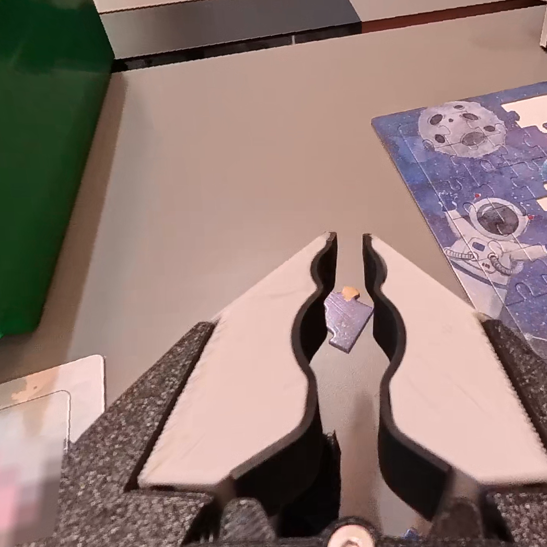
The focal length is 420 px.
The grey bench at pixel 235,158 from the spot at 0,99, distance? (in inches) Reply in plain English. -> About 4.7in apart.
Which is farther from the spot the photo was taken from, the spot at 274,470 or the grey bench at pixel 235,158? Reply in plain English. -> Looks like the grey bench at pixel 235,158.
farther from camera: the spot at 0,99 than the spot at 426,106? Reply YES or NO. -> NO
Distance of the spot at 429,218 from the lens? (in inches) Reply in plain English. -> Around 9.2in.
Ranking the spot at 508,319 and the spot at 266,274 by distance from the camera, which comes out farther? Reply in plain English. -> the spot at 266,274
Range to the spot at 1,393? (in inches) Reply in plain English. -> It's about 8.7in away.
